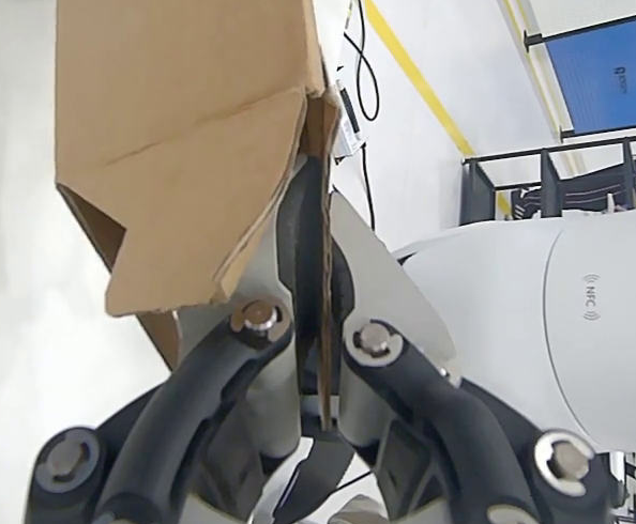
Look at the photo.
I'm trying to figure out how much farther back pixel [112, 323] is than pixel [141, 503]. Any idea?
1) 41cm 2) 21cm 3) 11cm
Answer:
2) 21cm
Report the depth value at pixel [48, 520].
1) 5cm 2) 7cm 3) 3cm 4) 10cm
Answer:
2) 7cm
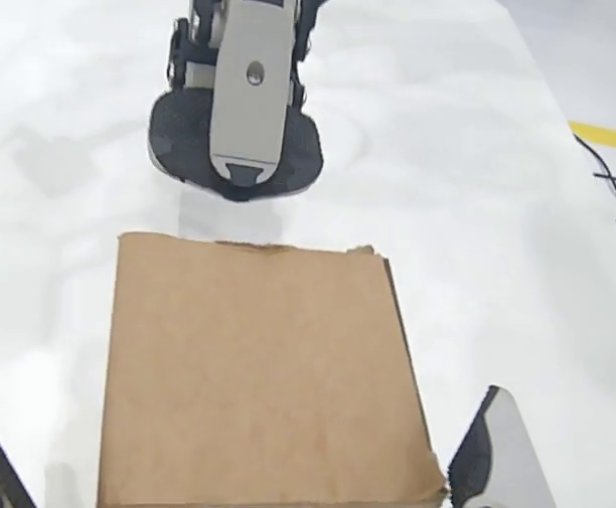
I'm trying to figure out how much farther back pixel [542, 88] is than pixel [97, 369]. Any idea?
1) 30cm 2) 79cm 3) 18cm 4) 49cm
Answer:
1) 30cm
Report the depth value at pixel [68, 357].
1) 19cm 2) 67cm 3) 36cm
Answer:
1) 19cm
